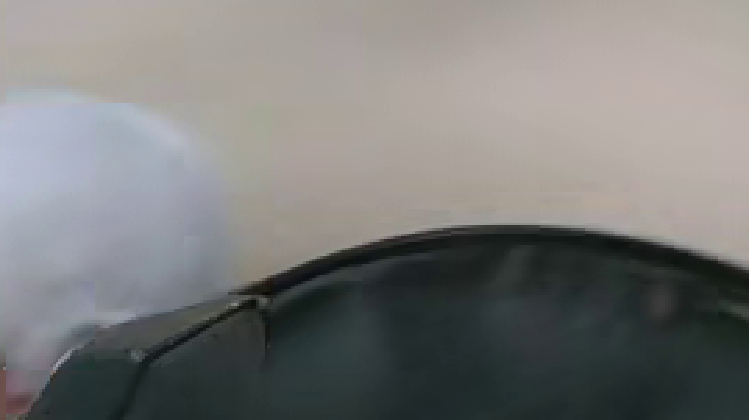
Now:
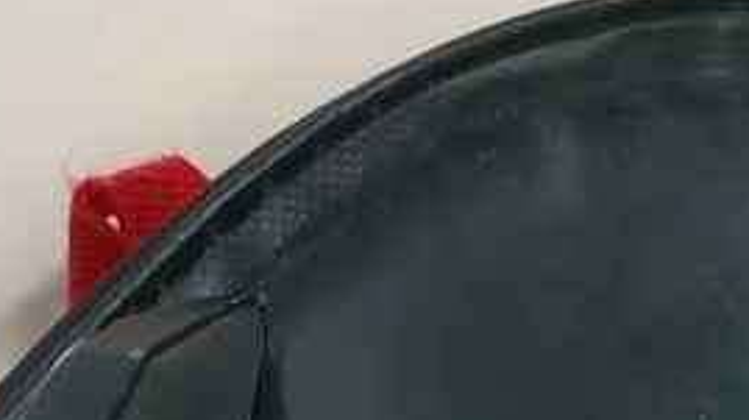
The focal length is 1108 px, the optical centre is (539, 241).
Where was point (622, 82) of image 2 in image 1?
[381, 291]
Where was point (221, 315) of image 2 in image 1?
on the gripper
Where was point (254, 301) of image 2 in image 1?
on the gripper
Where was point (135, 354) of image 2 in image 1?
on the gripper
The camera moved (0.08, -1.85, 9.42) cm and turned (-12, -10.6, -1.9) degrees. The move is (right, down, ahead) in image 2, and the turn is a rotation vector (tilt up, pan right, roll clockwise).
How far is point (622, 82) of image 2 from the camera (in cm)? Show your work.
In image 1: (381, 291)
Lens distortion: small
Corrected for the turn = (381, 291) rotated by (12, 10.6, 1.9) degrees = (589, 55)
Parallax in x = 589 - 622 = -33 px
Pixels from centre = 589 - 539 = 50 px
Depth = (focal length * move right - pixels from centre * move ahead) / parallax = (1108 * 0.08 - 50 * 9.42) / (-33) = (88.64 - 471) / (-33) = -382.36 / (-33) = 11.6 cm
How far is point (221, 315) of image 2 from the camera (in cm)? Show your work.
In image 1: it moves with the camera, so can't triangulate
Estimated depth: about 9.5 cm
